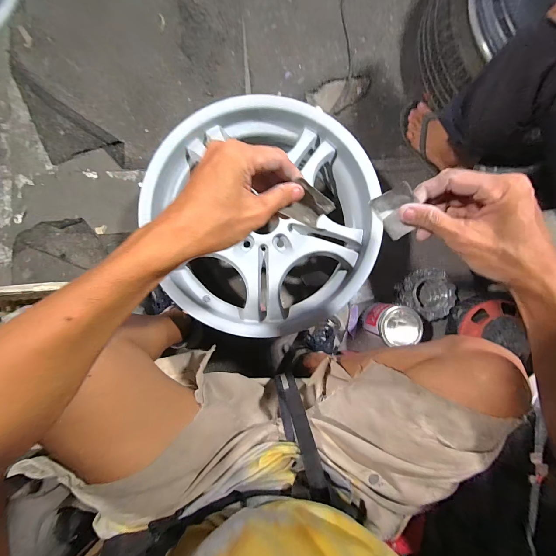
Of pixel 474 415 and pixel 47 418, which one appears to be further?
pixel 474 415

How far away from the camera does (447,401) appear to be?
1.146ft

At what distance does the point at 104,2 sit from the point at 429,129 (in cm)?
92.5

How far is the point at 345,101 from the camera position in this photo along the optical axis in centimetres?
76.7

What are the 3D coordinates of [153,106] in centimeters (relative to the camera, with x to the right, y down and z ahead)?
(-32.9, -45.2, 73.3)

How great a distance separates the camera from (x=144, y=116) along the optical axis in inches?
28.77

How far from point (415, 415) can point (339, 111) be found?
0.749 m

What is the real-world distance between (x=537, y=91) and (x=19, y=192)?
108.8 cm

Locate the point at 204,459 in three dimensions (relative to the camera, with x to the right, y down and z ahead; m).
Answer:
(-0.100, 0.245, 0.376)

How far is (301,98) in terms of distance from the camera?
0.766m

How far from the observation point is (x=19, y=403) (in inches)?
7.35

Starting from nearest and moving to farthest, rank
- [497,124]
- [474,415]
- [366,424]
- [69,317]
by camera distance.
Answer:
[69,317] < [474,415] < [366,424] < [497,124]

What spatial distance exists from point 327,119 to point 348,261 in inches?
11.02

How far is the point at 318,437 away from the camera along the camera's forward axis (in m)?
0.399

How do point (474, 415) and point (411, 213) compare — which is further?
point (474, 415)

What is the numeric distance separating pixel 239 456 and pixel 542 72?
674 mm

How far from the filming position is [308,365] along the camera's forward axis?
0.645m

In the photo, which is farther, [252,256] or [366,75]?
[366,75]

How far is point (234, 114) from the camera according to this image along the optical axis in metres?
0.554

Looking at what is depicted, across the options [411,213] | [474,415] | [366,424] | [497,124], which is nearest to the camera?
[411,213]

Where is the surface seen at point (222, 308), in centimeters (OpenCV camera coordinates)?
(-11.3, 6.2, 56.7)

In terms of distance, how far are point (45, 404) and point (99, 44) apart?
933mm

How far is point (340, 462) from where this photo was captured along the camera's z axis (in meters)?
0.391
